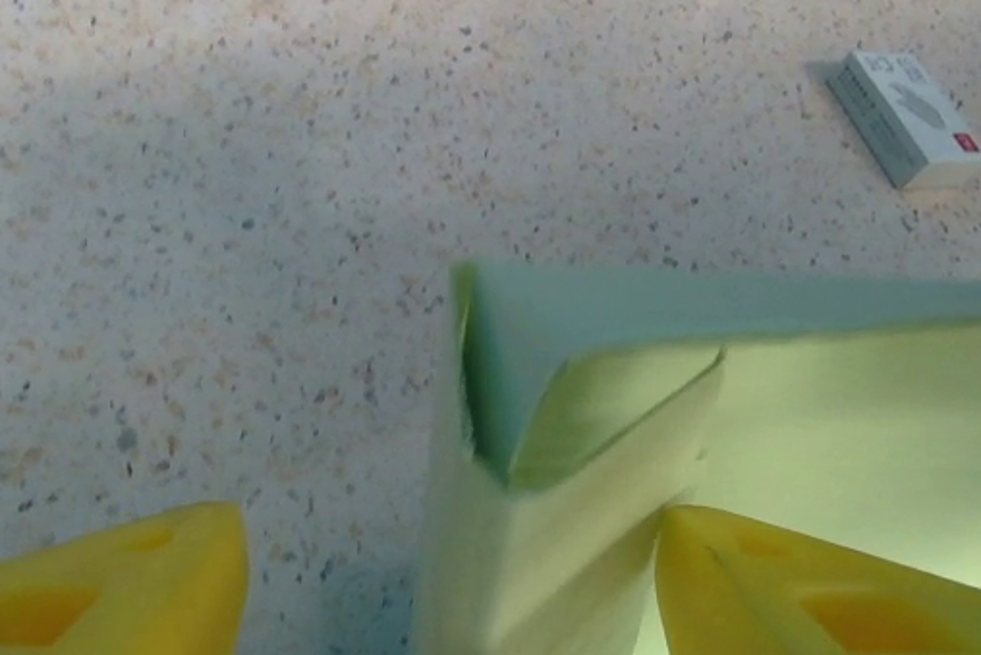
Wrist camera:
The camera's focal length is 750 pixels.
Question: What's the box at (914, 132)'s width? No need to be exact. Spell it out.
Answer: Three centimetres

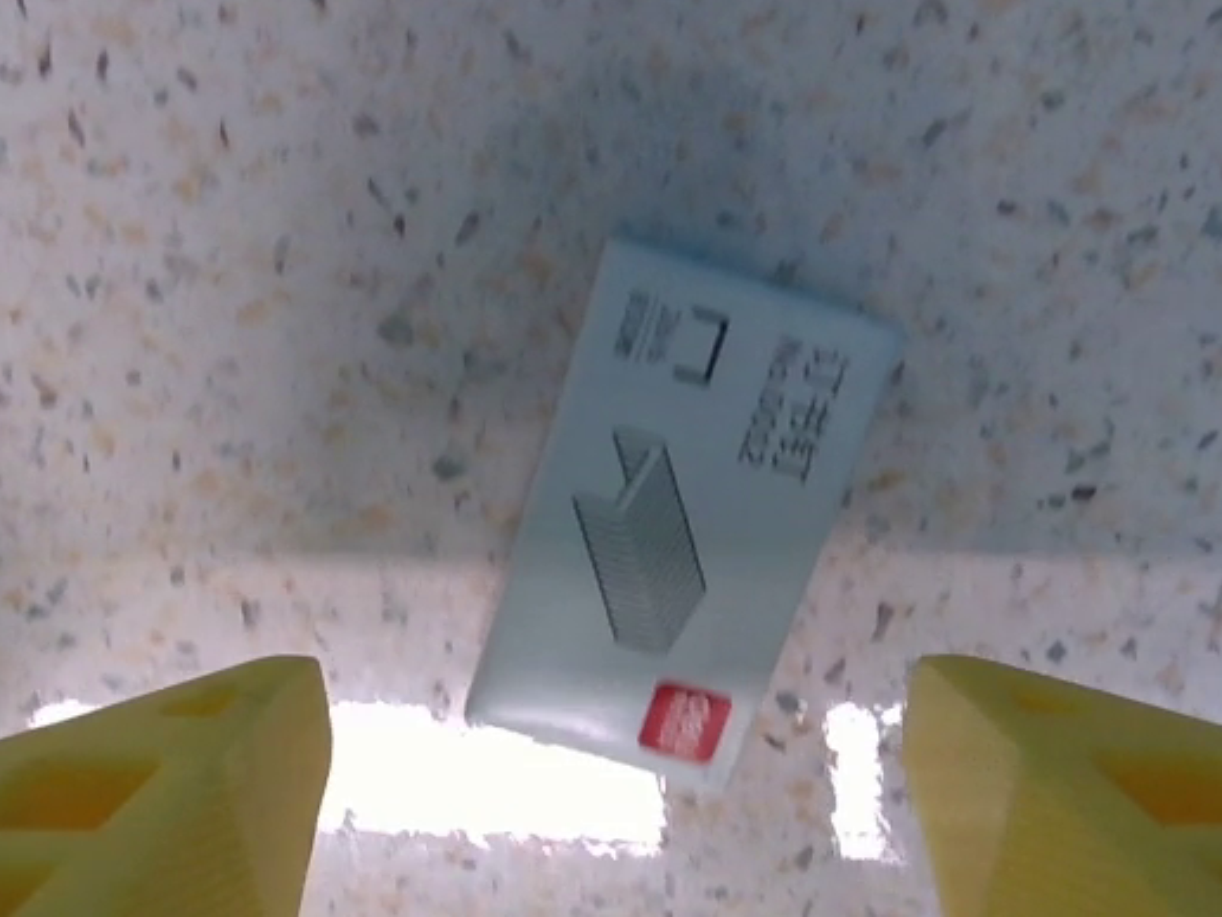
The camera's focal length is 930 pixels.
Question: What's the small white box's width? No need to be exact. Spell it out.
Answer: Three centimetres

